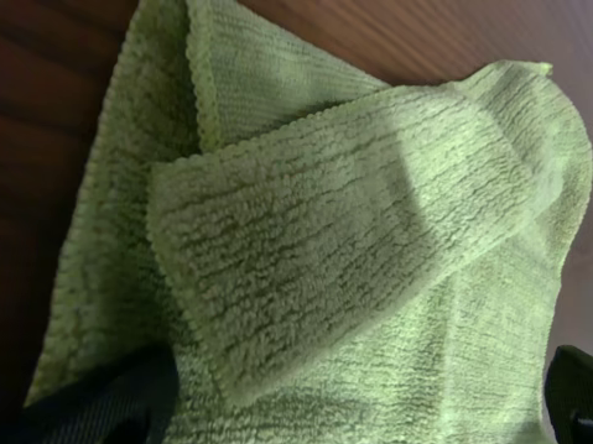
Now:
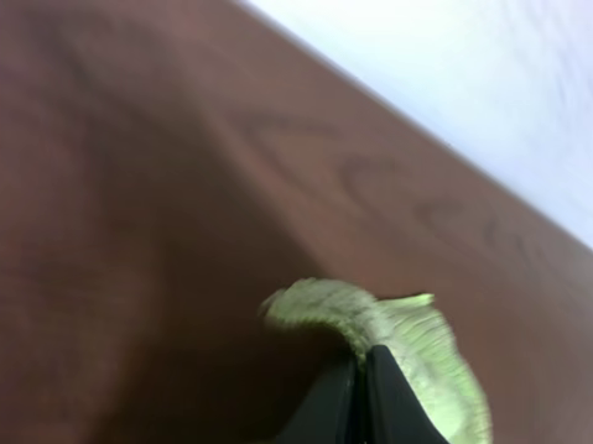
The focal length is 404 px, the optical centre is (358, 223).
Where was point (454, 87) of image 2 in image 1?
out of view
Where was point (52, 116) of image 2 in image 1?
out of view
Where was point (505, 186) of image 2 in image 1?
out of view
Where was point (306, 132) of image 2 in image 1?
out of view
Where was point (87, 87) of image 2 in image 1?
out of view
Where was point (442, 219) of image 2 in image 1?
out of view
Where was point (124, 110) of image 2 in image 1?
out of view
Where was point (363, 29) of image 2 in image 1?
out of view
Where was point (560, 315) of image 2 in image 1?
out of view
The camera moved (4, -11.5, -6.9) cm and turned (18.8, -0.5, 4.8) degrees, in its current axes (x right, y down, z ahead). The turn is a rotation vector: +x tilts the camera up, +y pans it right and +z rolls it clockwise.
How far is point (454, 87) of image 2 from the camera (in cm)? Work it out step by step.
Match in image 1: out of view, so can't triangulate
Depth by eye ≈ 40.6 cm
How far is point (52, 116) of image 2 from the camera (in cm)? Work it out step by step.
Match in image 1: out of view, so can't triangulate
Depth by eye ≈ 18.5 cm
